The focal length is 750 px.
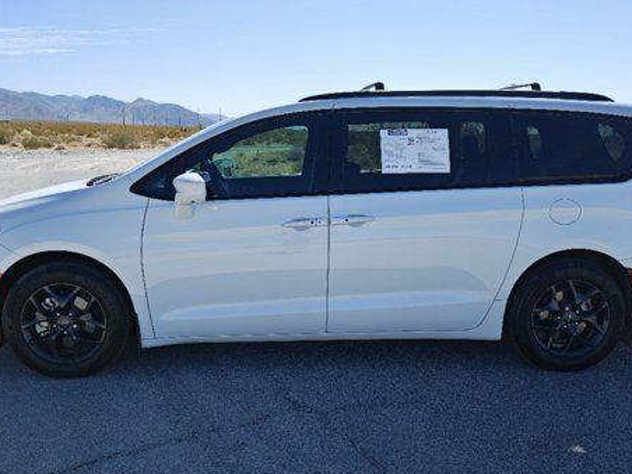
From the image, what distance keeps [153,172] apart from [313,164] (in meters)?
1.05

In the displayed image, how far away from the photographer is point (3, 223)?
4.85 m

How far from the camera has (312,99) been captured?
5.09 meters

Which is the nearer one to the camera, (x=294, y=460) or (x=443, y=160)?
(x=294, y=460)

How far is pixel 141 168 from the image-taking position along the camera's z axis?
16.2 ft

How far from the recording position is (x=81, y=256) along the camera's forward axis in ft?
16.0

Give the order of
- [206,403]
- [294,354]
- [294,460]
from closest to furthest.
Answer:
1. [294,460]
2. [206,403]
3. [294,354]

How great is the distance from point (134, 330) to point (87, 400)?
40.4 inches

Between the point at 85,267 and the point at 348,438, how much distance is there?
205cm

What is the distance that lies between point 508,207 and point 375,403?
5.09ft

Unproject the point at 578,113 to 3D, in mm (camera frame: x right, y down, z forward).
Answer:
(1777, -833, 5074)

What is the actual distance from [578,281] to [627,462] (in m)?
1.47

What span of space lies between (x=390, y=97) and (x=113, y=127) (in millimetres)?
67857

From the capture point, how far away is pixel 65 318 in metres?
4.87

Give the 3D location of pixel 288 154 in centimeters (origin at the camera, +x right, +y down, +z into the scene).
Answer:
(-18, -56, 508)

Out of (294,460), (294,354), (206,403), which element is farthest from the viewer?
(294,354)

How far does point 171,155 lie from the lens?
4.92 metres

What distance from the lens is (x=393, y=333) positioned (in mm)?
4967

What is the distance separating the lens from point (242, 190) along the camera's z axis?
501cm

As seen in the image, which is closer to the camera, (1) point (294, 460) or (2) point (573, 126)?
(1) point (294, 460)

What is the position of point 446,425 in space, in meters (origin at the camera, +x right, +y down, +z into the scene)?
(0.74, 1.07, 4.18)

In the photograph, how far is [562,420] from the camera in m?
4.27

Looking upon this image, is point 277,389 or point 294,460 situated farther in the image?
point 277,389
